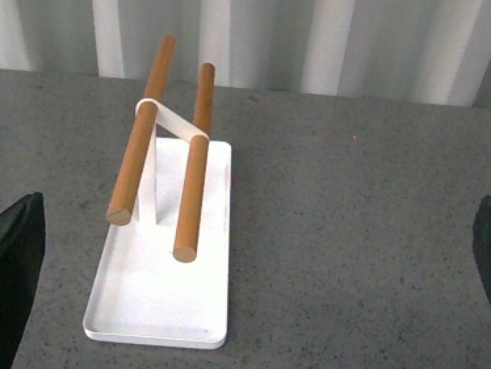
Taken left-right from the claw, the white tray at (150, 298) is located 2.1 in to the left.
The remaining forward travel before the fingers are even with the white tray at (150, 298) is 8.1 in.
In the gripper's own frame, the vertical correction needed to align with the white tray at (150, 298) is 10.7 in down.
